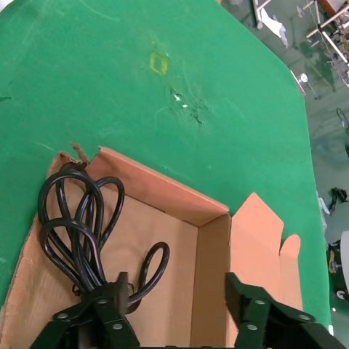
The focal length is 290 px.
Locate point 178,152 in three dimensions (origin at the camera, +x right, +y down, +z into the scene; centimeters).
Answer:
(0.4, -3.2, 41.0)

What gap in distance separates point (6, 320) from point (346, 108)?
449.1 cm

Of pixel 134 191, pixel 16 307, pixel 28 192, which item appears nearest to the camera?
pixel 16 307

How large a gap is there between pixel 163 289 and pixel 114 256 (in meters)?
0.071

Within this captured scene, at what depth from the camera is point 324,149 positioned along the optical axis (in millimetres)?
2978

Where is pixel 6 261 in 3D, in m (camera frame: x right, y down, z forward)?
(-0.143, 0.074, 0.231)

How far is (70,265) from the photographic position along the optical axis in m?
0.240

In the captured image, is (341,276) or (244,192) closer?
(244,192)

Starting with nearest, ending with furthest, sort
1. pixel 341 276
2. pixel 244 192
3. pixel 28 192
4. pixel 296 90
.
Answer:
1. pixel 28 192
2. pixel 244 192
3. pixel 296 90
4. pixel 341 276

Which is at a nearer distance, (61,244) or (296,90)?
(61,244)

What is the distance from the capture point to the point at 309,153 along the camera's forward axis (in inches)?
26.77

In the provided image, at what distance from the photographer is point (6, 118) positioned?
26.7 cm

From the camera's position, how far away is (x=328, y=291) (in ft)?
1.703

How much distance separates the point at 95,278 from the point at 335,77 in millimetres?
4659

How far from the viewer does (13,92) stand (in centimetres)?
27.7

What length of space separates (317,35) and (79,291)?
192.61 inches

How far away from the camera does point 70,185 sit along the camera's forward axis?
0.286m

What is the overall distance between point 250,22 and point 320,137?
1.398m

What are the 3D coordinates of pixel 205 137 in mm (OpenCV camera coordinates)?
(50, -60, 461)

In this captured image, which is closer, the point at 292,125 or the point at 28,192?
the point at 28,192

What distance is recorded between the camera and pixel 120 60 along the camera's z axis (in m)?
0.398

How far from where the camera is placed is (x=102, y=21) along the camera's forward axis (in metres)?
0.400

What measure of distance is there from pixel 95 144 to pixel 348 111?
4.376m
